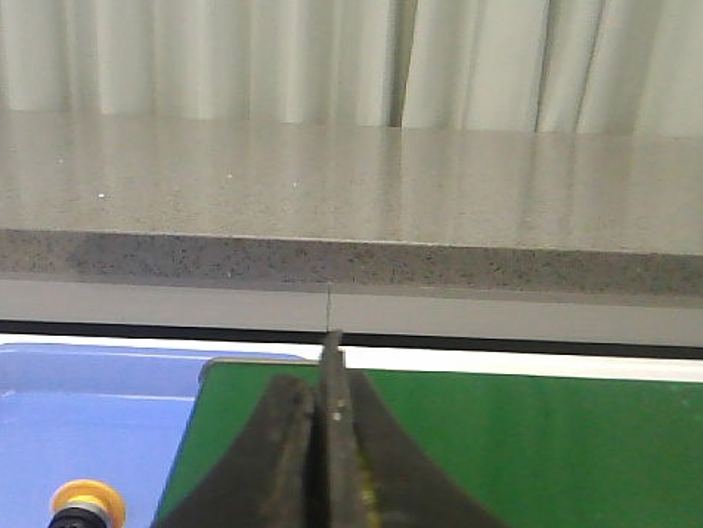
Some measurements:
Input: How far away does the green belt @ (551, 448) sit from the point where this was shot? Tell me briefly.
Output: The range from the camera to the green belt @ (551, 448) is 37.8cm.
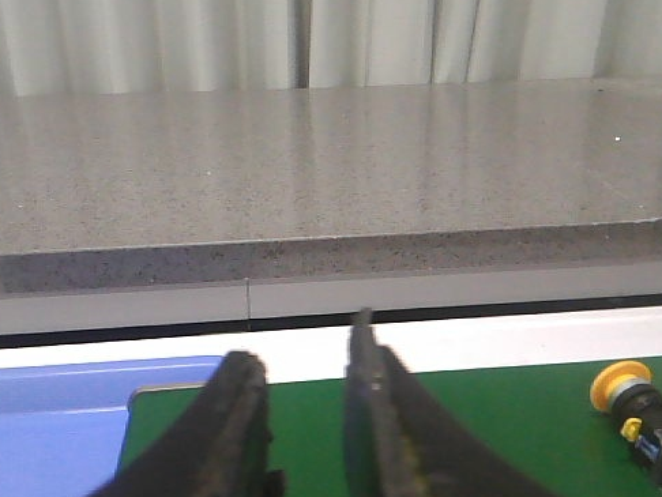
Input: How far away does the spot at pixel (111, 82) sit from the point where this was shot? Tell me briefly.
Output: The range from the camera to the spot at pixel (111, 82) is 117.1cm.
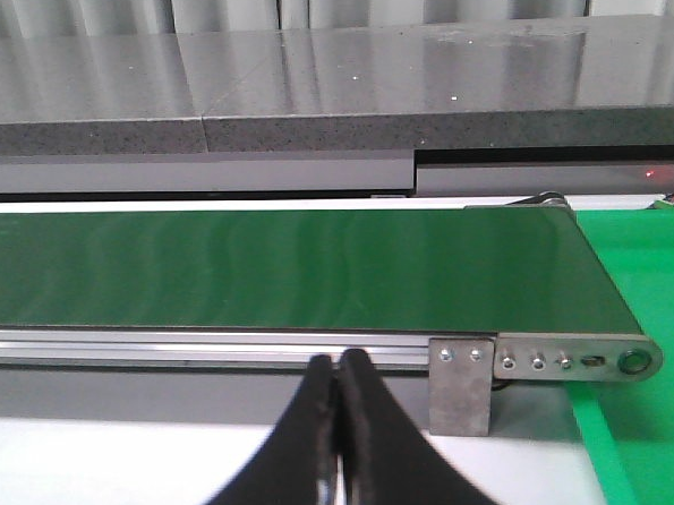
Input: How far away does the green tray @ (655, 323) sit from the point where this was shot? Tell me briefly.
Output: The range from the camera to the green tray @ (655, 323) is 40.3cm.
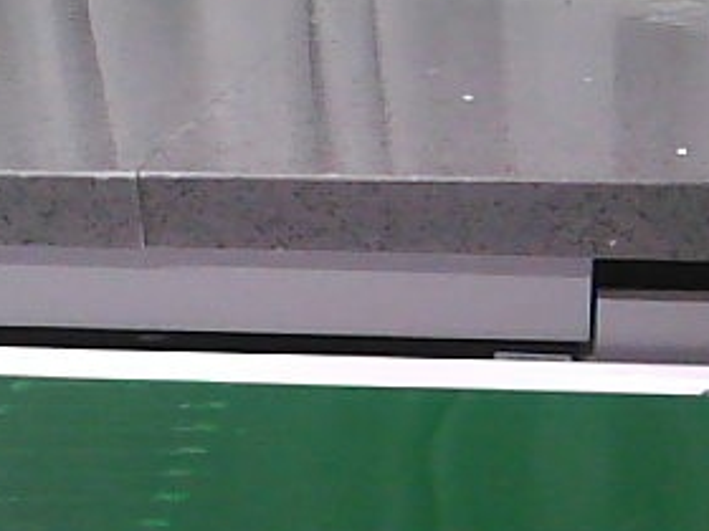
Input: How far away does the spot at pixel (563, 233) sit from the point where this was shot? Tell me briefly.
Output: The range from the camera to the spot at pixel (563, 233) is 59.4cm.
